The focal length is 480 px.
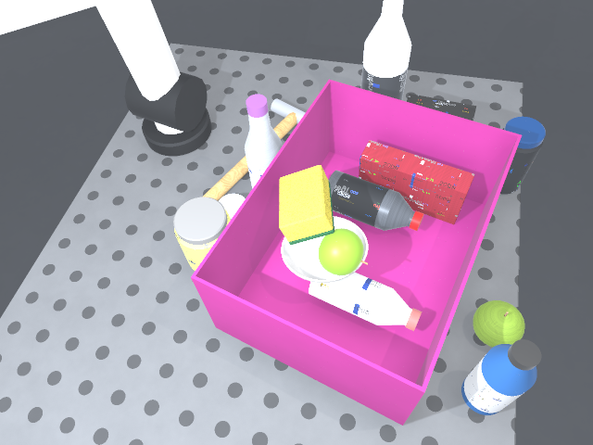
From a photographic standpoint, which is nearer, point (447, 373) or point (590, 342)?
point (447, 373)

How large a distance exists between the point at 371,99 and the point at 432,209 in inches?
8.11

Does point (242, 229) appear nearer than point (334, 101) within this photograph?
Yes

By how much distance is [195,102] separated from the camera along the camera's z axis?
89.1 centimetres

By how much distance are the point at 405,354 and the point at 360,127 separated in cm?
37.8

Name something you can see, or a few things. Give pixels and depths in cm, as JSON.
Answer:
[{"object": "bottle", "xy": [367, 300], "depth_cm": 69.0}, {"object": "sponge", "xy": [305, 205], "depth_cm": 64.4}]

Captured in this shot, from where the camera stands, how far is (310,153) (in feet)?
2.710

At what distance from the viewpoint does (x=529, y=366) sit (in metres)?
0.521

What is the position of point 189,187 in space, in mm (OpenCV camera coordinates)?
(-201, -65, 893)

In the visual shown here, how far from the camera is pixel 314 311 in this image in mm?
743

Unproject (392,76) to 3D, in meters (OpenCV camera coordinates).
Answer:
(0.158, -0.242, 0.807)

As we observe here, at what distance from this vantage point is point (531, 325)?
1508 mm

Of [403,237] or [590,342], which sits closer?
[403,237]

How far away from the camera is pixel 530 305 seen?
154.4cm

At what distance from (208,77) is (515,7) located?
1951 mm

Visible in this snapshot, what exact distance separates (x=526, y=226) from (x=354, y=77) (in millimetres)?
998

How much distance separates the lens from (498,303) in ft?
2.235

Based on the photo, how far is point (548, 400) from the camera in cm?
138.7
